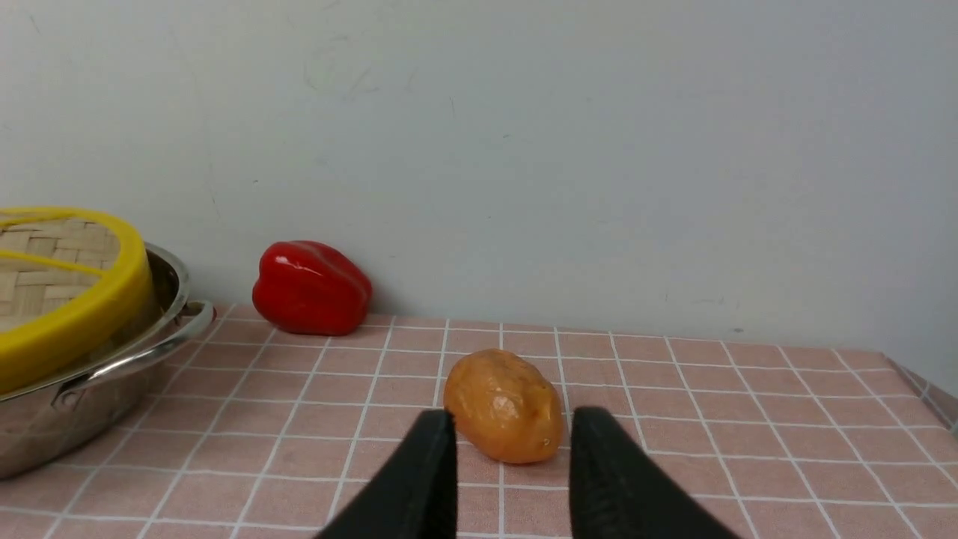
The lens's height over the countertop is 0.277 metres.
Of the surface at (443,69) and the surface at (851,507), the surface at (443,69) is higher.
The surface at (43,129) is 0.149 metres above the countertop.
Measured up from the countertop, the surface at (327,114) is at 0.173 metres.
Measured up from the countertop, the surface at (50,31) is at 0.227 metres.
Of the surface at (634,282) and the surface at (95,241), the surface at (634,282) is lower.
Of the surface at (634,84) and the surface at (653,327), the surface at (634,84) is higher.
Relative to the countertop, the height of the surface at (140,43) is 0.221 metres.
